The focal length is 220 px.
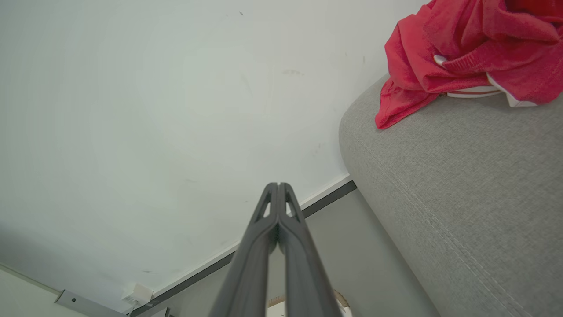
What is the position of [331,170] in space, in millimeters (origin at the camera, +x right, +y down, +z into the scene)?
(167, -20, 690)

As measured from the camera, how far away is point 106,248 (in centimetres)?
78.6

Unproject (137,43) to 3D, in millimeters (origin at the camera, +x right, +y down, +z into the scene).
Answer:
(-318, -295, 463)

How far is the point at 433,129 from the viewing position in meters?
0.25

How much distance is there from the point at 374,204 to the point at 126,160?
2.149 ft

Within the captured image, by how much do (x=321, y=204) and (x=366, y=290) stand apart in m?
0.31

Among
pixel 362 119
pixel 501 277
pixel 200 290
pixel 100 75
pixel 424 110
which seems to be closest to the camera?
pixel 501 277

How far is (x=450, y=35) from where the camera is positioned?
0.19 m

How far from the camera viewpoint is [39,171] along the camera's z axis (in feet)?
1.98

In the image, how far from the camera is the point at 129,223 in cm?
73.3

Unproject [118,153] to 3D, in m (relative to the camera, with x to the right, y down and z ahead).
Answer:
(-0.456, -0.064, 0.595)

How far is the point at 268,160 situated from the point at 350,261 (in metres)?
0.37

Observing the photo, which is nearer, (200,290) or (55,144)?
(55,144)

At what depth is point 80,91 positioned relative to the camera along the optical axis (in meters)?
0.50

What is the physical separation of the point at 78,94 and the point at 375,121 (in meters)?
0.67

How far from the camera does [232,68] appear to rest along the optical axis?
508 mm

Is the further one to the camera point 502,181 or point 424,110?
point 424,110

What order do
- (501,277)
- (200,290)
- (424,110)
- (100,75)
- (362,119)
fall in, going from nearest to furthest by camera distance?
(501,277), (424,110), (362,119), (100,75), (200,290)

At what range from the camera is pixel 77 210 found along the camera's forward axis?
2.251ft

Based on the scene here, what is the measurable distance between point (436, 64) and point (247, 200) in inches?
23.94

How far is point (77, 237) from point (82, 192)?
23.1 centimetres

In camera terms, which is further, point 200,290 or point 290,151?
point 200,290

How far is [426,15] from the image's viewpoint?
0.25 m
